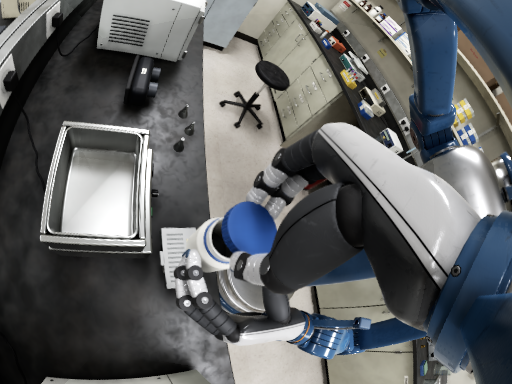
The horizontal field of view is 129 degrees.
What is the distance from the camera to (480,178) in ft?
1.115

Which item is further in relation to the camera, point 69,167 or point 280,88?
point 280,88

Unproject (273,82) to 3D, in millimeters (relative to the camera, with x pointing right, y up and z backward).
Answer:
(135, 845, -1610)

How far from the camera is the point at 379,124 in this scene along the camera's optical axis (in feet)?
5.364

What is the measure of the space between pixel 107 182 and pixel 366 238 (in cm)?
42.7

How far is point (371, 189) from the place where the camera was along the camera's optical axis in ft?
0.290

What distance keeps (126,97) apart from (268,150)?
167.2 centimetres

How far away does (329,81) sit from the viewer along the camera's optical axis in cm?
166.7

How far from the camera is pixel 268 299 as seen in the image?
304 millimetres

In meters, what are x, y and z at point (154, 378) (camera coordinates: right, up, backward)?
(-0.204, -0.374, -0.314)

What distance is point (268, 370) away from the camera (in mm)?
1283

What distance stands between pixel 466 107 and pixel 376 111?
2.481 feet

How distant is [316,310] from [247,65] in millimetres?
2775

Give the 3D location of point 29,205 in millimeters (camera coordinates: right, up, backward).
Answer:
(-491, -29, -316)

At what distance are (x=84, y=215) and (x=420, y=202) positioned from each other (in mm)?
440

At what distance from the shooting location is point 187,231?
19.02 inches

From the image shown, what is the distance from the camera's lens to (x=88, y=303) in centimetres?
32.9

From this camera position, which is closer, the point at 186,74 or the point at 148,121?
the point at 148,121

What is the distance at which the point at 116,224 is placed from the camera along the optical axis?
347 mm

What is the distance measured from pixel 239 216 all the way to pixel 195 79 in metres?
0.666

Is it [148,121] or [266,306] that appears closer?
[266,306]

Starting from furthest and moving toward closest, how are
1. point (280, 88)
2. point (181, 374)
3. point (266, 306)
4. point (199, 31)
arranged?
point (280, 88) → point (199, 31) → point (181, 374) → point (266, 306)

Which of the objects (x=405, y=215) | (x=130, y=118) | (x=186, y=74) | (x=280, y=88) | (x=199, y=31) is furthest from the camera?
(x=280, y=88)
